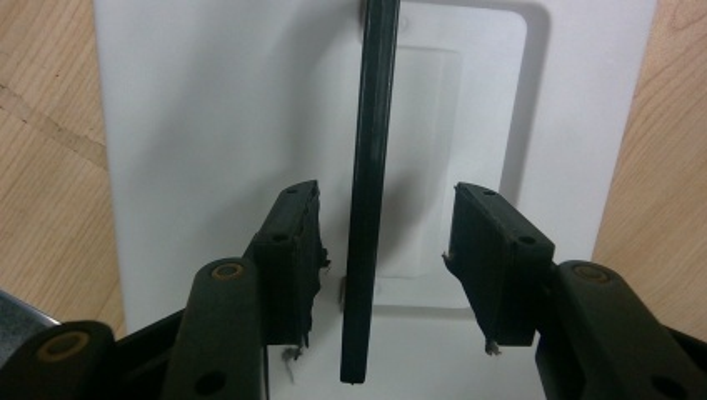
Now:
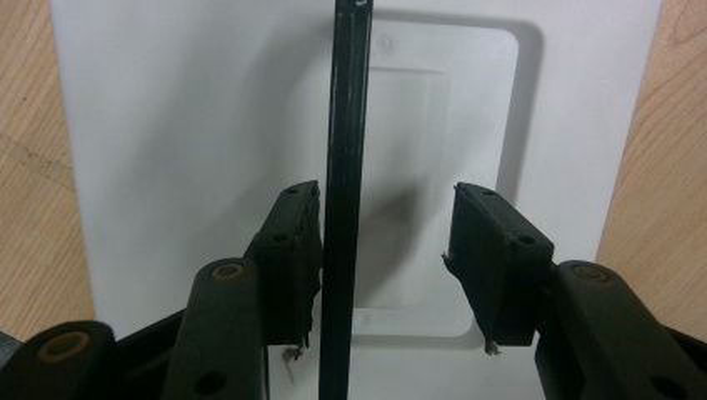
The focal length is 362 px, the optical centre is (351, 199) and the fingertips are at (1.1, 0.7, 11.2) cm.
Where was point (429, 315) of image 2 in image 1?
[434, 288]
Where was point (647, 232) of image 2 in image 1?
[647, 213]
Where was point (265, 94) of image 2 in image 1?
[288, 74]
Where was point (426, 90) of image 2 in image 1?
[439, 68]
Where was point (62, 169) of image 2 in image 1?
[89, 144]
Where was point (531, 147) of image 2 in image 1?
[536, 128]
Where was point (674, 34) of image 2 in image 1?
[673, 21]
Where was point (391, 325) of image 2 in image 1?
[398, 297]
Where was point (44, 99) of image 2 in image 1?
[75, 76]
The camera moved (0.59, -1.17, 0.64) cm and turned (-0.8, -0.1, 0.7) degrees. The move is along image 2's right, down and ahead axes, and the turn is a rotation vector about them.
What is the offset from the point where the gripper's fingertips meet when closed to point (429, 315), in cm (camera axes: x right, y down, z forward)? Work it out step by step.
In image 1: (434, 288)
Lens distortion: small
Without the rotation = (434, 288) rotated by (0.8, 0.1, -0.7) degrees = (435, 282)
Parallax in y = 282 - 315 = -33 px
Pixels from centre = 282 - 199 = 83 px
Depth = (focal length * move down - pixels from centre * move ahead) / parallax = (362 * (-1.17) - 83 * 0.64) / (-33) = (-423.54 - 53.12) / (-33) = -476.66 / (-33) = 14.4 cm
Right of the camera = (x - centre x) * depth / focal length = (429 - 351) * 14.4 / 362 = 3.1 cm
Down from the camera = (y - centre y) * depth / focal length = (315 - 199) * 14.4 / 362 = 4.6 cm
Offset = (right, down, depth) - fingertips = (3.1, 4.6, 14.4) - (1.1, 0.7, 11.2) = (2.0, 3.9, 3.2) cm
If I closed now, would that point be between the fingertips? no
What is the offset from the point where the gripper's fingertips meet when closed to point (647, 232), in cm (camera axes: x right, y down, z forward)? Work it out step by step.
In image 1: (647, 213)
Lens distortion: small
Without the rotation = (647, 213) rotated by (0.8, 0.1, -0.7) degrees = (648, 204)
Parallax in y = 204 - 232 = -28 px
Pixels from centre = 204 - 199 = 5 px
Depth = (focal length * move down - pixels from centre * move ahead) / parallax = (362 * (-1.17) - 5 * 0.64) / (-28) = (-423.54 - 3.2) / (-28) = -426.74 / (-28) = 15.2 cm
Right of the camera ≈ 12.6 cm
Down from the camera ≈ 1.4 cm
Offset = (right, down, depth) - fingertips = (12.6, 1.4, 15.2) - (1.1, 0.7, 11.2) = (11.5, 0.7, 4.0) cm
If I closed now, would that point be between the fingertips? no
